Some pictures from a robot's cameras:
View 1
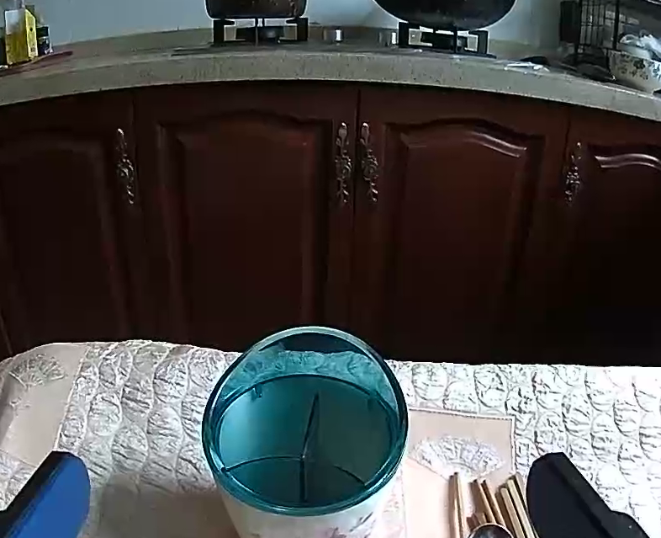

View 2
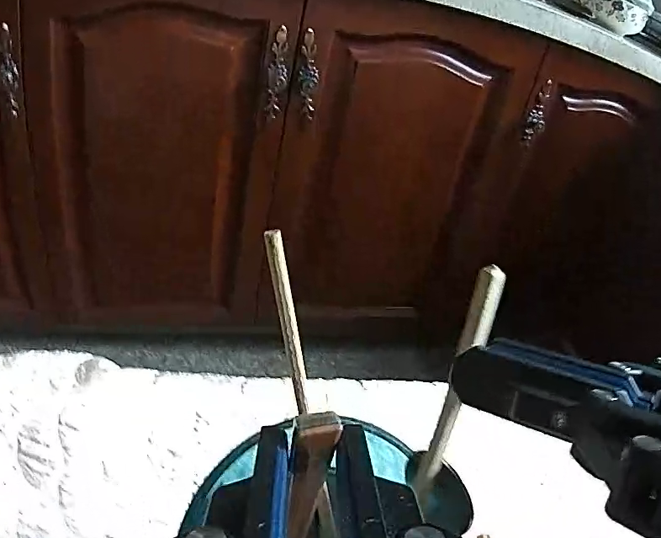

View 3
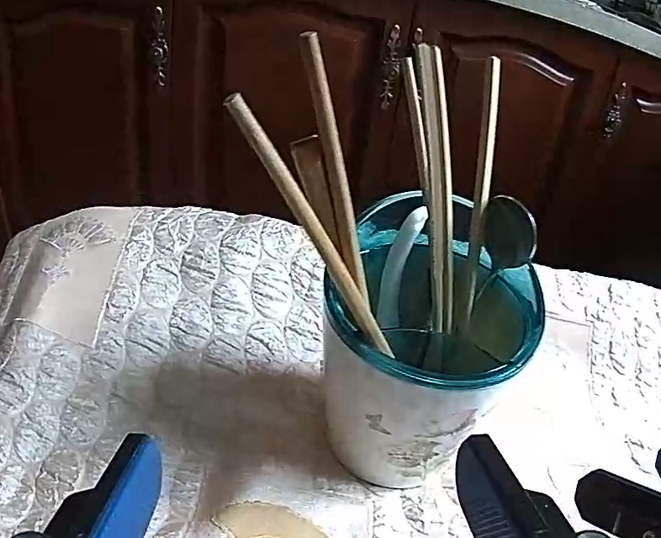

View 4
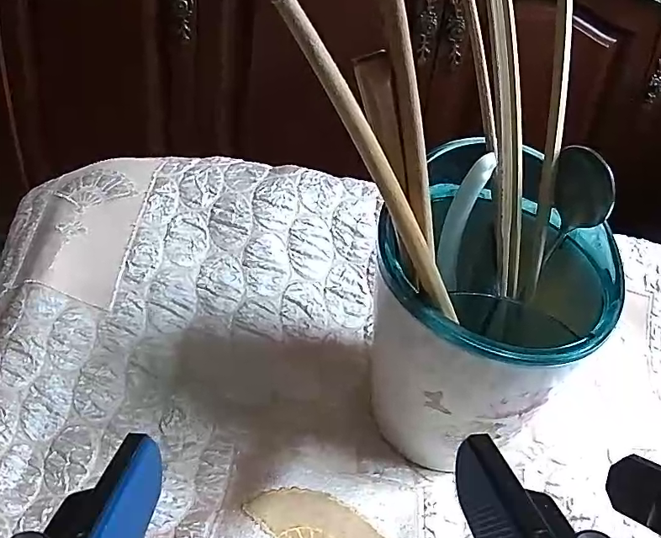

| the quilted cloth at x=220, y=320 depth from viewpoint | 0.315 m |
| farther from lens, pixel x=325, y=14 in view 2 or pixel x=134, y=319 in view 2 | Pixel x=134, y=319 in view 2 |
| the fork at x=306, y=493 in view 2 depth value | 0.125 m |
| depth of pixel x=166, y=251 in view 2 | 0.882 m |
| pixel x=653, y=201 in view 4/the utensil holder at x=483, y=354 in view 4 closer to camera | The utensil holder at x=483, y=354 in view 4 |
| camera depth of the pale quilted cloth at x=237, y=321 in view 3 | 0.371 m |
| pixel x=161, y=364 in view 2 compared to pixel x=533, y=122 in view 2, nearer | Pixel x=533, y=122 in view 2 |
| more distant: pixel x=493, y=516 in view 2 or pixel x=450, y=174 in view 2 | Pixel x=450, y=174 in view 2 |
